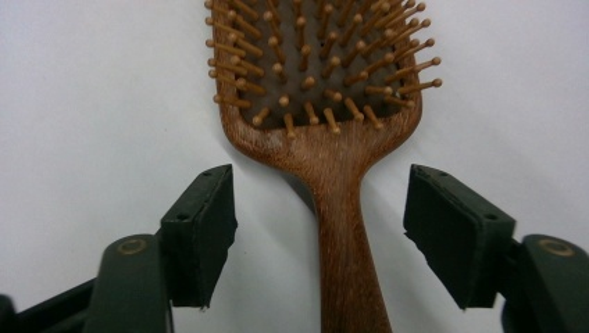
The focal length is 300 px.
The spot at pixel (366,214) appears at a camera distance of 13 centimetres.
The handle at (343,229) appears at a camera distance of 10 centimetres.
The spot at pixel (278,42) appears at a camera distance of 11 centimetres.
The spot at pixel (199,65) appears at a camera distance of 14 centimetres.
The spot at pixel (39,182) appears at a camera distance of 12 centimetres.
The spot at pixel (567,96) appears at a camera distance of 14 centimetres.
The spot at pixel (559,161) appears at a camera distance of 13 centimetres.
